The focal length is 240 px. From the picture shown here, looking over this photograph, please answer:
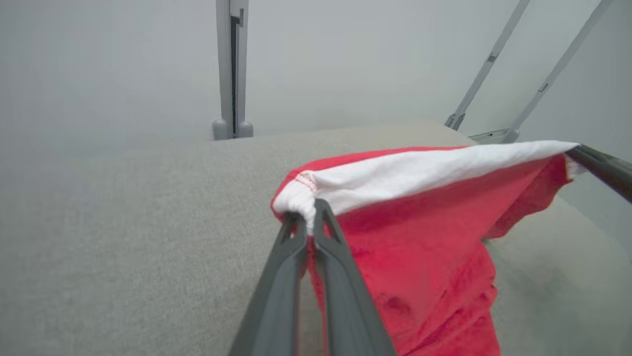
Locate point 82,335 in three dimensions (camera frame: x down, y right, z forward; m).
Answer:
(0.102, -0.162, 0.158)

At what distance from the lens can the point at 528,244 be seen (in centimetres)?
32.3

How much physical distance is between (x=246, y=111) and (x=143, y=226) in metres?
0.51

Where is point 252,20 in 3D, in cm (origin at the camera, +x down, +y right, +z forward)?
(-37.5, -14.1, 53.2)

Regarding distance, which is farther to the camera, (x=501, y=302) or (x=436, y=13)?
(x=436, y=13)

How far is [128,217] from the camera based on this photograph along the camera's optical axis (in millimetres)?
237

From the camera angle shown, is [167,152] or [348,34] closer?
[167,152]

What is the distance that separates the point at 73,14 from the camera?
401 mm

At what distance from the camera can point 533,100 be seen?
1.10m

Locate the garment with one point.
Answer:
[419, 238]

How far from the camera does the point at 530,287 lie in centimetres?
27.0

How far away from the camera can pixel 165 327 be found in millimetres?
173

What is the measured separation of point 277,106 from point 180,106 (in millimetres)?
250

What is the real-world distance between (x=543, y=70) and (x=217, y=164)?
60.41 inches

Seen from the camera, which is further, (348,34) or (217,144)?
(348,34)

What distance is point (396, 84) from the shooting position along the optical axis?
2.798 ft

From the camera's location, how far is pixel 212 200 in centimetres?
27.2

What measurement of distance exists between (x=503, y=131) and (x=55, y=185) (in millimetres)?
1761
